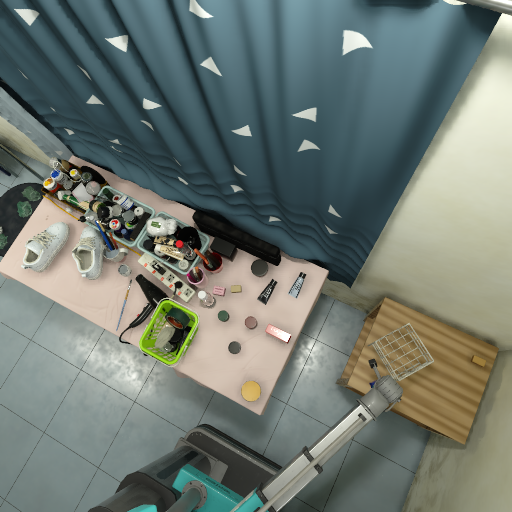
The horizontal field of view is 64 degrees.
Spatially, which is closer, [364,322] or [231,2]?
[231,2]

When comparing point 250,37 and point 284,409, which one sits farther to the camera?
point 284,409

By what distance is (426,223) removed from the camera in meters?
1.088

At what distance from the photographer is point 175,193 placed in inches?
71.15

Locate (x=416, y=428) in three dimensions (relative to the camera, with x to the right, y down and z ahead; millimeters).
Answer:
(862, 926, 2196)

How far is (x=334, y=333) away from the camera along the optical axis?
238.3cm

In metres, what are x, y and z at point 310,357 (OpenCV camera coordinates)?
(0.314, 0.585, 2.358)

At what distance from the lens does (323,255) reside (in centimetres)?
164.8

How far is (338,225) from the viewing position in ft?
4.163

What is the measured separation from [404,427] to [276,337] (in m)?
1.084

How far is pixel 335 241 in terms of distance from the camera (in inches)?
56.08

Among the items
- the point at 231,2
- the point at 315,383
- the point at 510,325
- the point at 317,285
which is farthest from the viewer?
the point at 315,383

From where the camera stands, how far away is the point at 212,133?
3.831 feet

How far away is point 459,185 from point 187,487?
128.2 cm

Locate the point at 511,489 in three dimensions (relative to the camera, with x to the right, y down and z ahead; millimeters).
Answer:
(809, 739, 1295)

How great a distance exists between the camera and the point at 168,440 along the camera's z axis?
2307 millimetres

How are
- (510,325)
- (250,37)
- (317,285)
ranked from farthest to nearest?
(317,285), (510,325), (250,37)

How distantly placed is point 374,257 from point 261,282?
50.7 centimetres

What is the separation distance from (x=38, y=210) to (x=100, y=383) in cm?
108.6

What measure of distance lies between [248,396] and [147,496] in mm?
492

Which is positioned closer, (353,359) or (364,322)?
(353,359)

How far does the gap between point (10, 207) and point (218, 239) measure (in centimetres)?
143.5

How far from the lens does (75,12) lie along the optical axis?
2.917 ft
